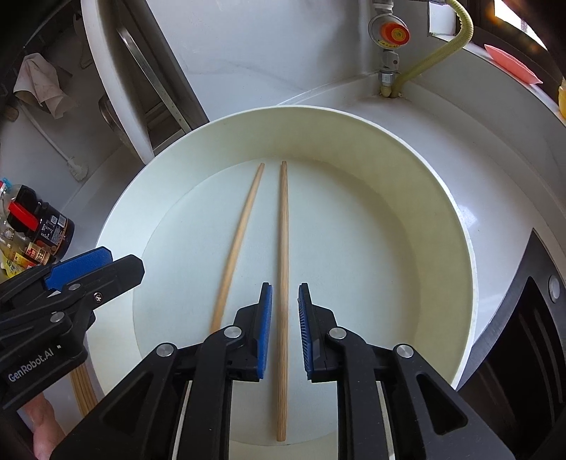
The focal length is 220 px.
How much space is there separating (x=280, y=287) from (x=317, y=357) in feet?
0.291

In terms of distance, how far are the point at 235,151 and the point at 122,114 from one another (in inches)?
5.17

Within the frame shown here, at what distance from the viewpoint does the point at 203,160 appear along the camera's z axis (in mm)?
210

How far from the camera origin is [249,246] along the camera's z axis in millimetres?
178

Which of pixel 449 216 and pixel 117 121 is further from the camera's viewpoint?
pixel 117 121

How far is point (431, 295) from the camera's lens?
0.387 ft

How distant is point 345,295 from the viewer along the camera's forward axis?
14.5 cm

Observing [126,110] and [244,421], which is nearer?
[244,421]

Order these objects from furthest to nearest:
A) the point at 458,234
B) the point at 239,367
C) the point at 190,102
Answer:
the point at 190,102
the point at 458,234
the point at 239,367

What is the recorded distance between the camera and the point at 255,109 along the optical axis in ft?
0.569

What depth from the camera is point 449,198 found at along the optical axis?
0.320 feet

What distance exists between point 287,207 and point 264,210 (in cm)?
2.1

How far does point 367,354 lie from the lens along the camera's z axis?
64 millimetres

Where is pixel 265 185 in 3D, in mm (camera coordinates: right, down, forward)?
(-18, -53, 202)

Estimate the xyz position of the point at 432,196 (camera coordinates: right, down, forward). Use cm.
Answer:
(9.4, -2.8, 11.3)

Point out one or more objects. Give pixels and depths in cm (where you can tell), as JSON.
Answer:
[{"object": "white round basin", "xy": [442, 198], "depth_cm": 10.3}, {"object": "black stove", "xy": [530, 336]}]

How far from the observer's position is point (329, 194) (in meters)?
0.183

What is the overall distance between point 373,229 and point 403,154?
0.063 metres
